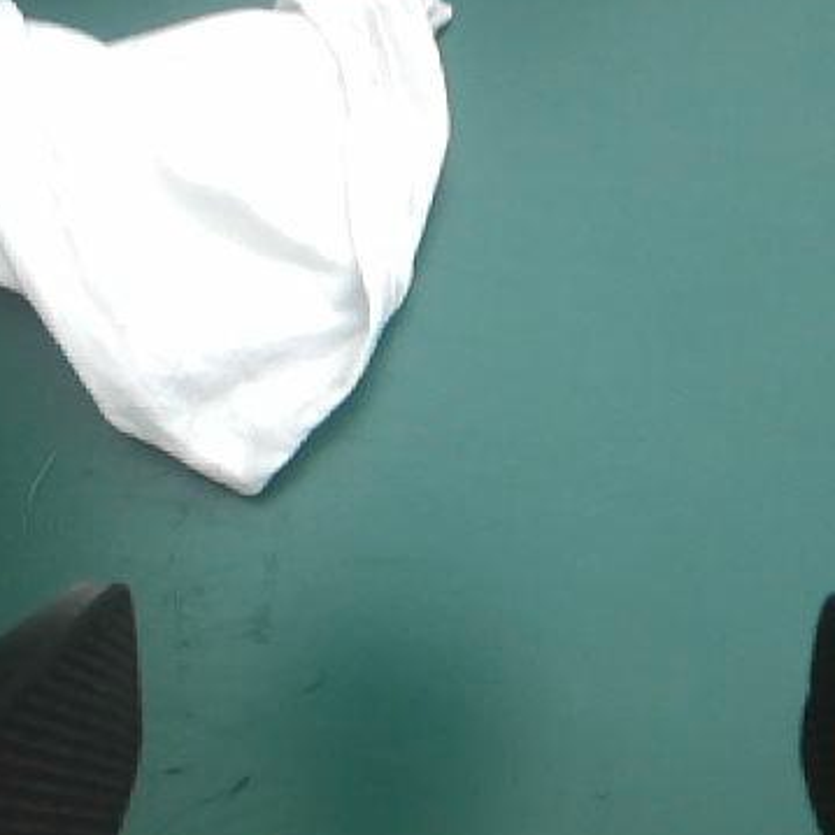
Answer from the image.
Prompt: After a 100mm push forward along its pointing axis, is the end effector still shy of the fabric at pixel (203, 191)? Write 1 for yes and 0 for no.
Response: 1

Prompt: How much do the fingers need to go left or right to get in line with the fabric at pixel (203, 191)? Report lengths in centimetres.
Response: left by 8.2cm

